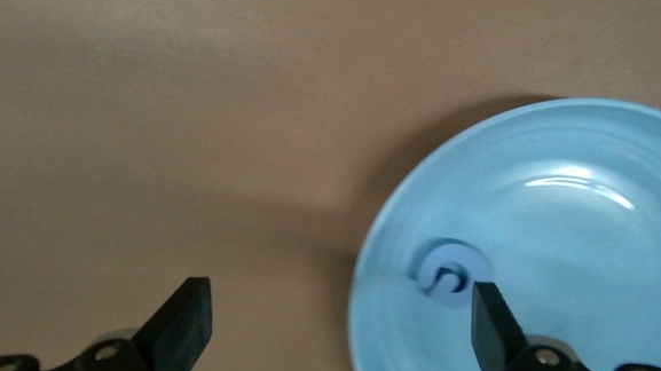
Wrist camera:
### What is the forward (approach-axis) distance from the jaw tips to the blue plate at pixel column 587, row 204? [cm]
The blue plate at pixel column 587, row 204 is 5.0 centimetres ahead.

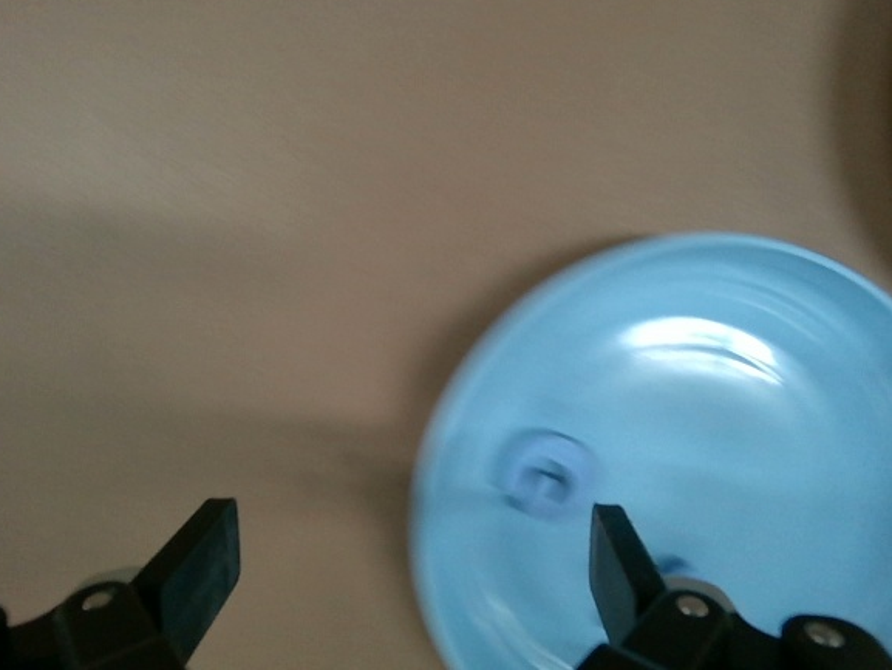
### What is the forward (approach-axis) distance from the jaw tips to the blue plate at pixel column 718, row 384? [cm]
The blue plate at pixel column 718, row 384 is 6.0 centimetres ahead.

